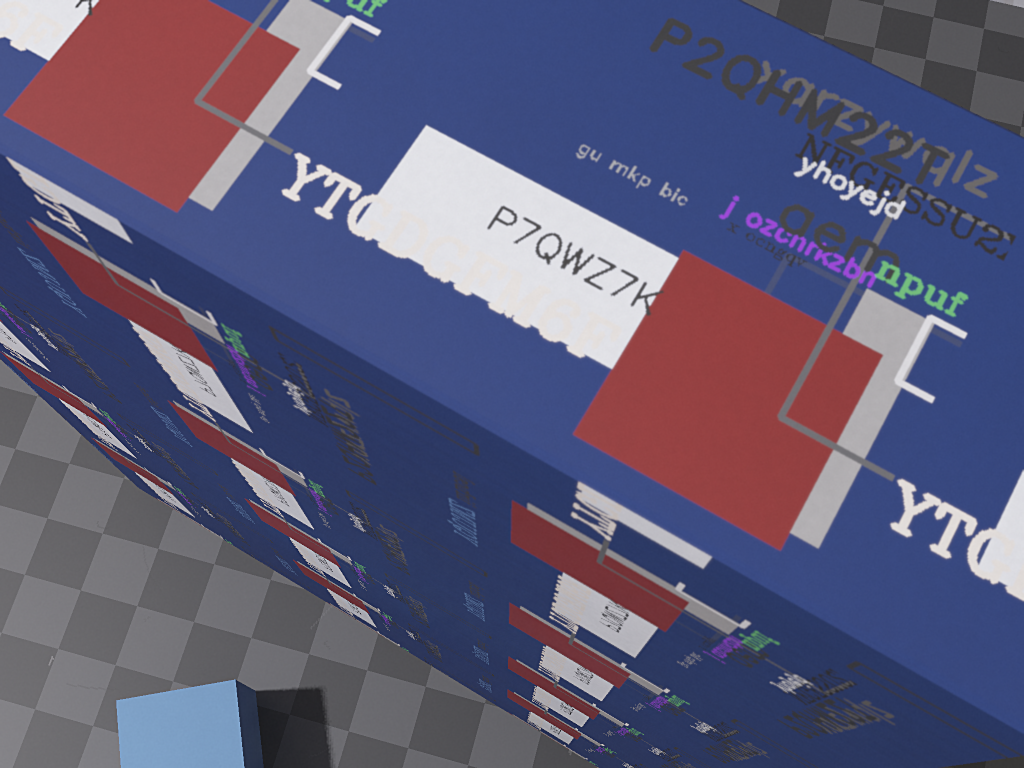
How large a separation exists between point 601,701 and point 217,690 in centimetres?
15.3

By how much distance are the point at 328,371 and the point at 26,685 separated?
0.30 meters

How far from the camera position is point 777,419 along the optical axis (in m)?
0.12

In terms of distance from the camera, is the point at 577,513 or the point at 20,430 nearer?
the point at 577,513

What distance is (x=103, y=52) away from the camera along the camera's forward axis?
12.8cm

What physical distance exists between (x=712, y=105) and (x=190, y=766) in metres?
0.28

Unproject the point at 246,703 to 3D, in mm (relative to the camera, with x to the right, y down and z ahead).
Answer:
(-77, 92, 366)

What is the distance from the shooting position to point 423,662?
0.39 metres

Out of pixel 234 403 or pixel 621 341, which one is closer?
pixel 621 341

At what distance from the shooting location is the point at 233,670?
15.21 inches

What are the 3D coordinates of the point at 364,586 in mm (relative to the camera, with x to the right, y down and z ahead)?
(-34, 47, 292)

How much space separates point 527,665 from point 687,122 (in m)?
0.15

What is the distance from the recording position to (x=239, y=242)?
0.399 feet

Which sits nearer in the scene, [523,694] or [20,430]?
[523,694]

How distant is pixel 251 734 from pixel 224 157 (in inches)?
10.84

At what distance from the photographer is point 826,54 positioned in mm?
129

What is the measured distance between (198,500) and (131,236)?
214mm

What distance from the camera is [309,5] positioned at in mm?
130

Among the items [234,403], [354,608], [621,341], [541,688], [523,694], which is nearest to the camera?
[621,341]

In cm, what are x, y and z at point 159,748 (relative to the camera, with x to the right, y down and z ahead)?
(-9.7, 10.0, 34.9)

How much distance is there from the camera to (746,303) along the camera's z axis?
12.0 cm

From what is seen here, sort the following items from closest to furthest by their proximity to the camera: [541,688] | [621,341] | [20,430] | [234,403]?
[621,341] → [234,403] → [541,688] → [20,430]

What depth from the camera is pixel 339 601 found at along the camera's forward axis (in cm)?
36.4
